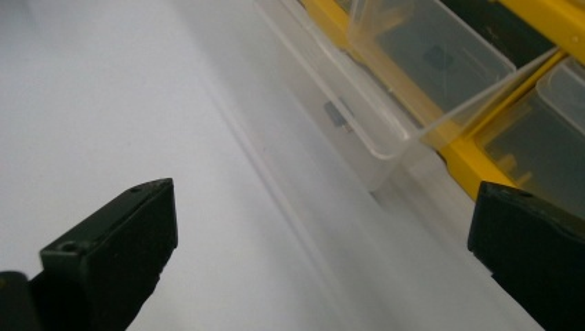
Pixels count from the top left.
1. How far back from the lens is the spot at pixel <341, 29>?
Options: 0.141 m | 0.249 m
0.249 m
2. What's the camera's distance to the spot at pixel <290, 32>?
Options: 0.183 m | 0.121 m | 0.277 m
0.277 m
3. What is the depth value of the spot at pixel <26, 295>?
Options: 0.048 m | 0.078 m
0.048 m
4. Give me the range from the camera to the spot at pixel <146, 91>.
Options: 0.134 m | 0.251 m | 0.071 m | 0.038 m
0.251 m
5. In this picture, how far from the camera is the spot at pixel <51, 207>?
Options: 0.027 m | 0.210 m | 0.106 m | 0.054 m
0.210 m
6. How far is the spot at pixel <424, 104> from me, looking through this camera?
Options: 0.096 m | 0.146 m | 0.063 m | 0.224 m
0.224 m
7. Find the depth of the spot at pixel <124, 162>.
Options: 0.475 m | 0.225 m | 1.004 m
0.225 m
8. How far apart are the spot at pixel <290, 32> and the spot at pixel <341, 29> in real space, point to point?
Options: 0.005 m | 0.011 m | 0.052 m | 0.024 m
0.052 m
